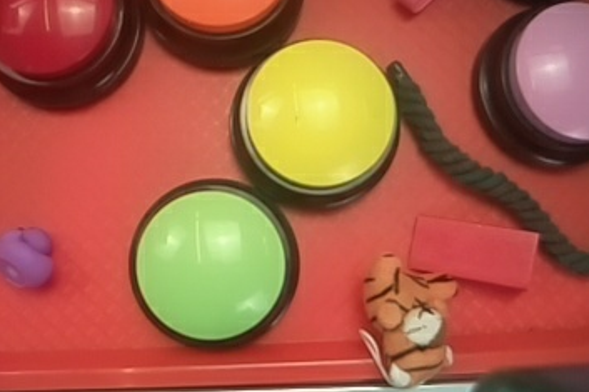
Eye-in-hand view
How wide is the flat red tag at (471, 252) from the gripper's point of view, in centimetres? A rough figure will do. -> 3 cm
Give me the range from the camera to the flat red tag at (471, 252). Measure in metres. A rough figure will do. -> 0.28 m
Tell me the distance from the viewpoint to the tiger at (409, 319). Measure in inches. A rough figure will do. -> 10 in
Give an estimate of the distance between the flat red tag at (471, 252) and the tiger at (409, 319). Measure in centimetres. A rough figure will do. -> 6 cm
